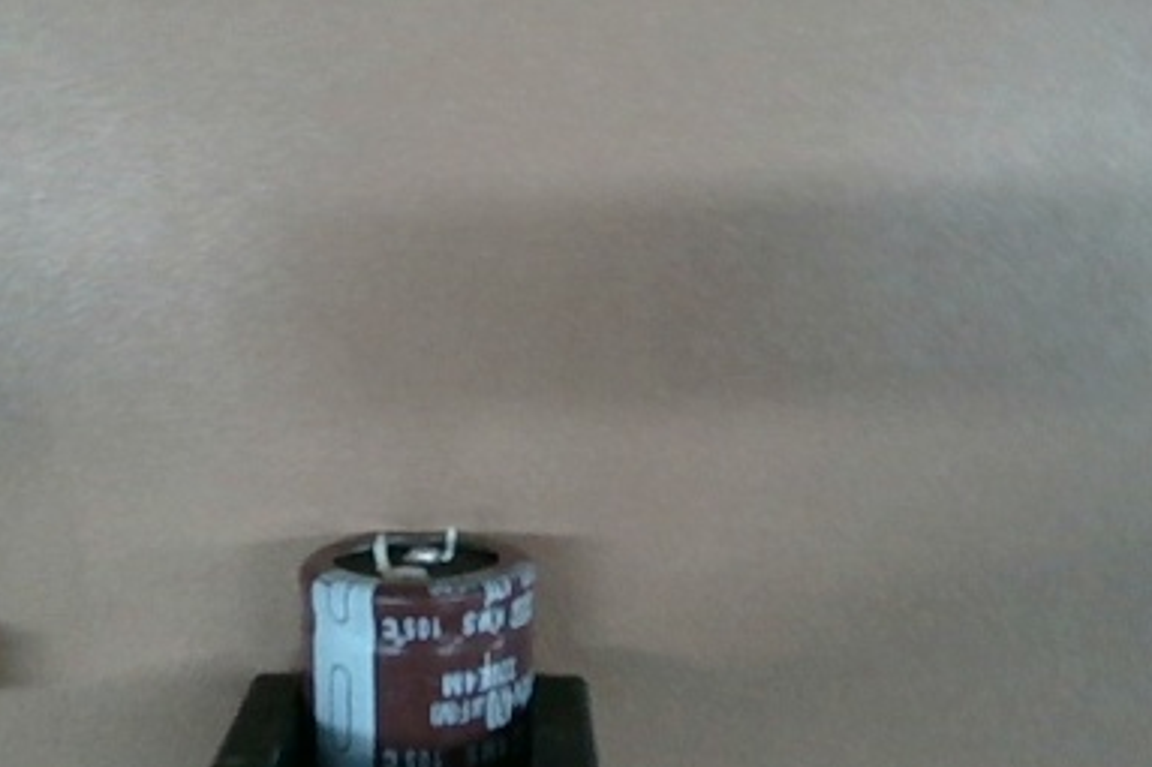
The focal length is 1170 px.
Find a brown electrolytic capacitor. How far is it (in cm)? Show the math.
Position in the image: (422, 723)
Edge pixels: (314, 742), (530, 742)
Apparent size = 530 - 314 = 216 px
Real size ≈ 2.7 cm
Distance from the camera = focal length × real size / apparent size = 1170 × 2.7 / 216 = 14.6 cm
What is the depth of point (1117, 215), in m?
0.17
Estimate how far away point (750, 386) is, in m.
0.17
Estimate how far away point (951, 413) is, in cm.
16.6
